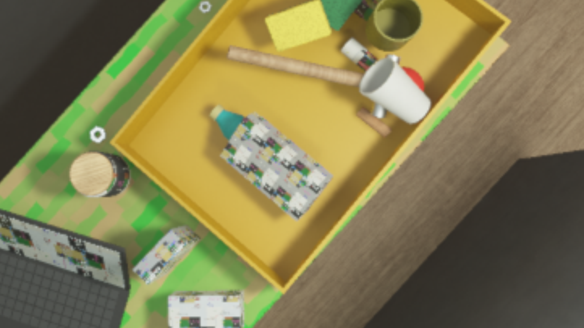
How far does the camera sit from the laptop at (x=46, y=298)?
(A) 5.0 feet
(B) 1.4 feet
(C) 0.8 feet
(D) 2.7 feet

A

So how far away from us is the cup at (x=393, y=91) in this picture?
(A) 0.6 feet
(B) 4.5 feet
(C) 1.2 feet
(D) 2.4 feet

B

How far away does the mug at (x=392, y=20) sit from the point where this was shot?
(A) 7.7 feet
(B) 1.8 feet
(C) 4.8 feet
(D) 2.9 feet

C

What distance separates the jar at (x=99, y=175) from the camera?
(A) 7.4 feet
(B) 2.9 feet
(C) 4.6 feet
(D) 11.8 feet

C

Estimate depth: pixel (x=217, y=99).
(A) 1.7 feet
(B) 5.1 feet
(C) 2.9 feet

B

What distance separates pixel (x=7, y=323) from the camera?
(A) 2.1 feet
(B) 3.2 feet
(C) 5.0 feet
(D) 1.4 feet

C

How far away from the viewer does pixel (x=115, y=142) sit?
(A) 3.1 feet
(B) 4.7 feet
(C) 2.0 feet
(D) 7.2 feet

B

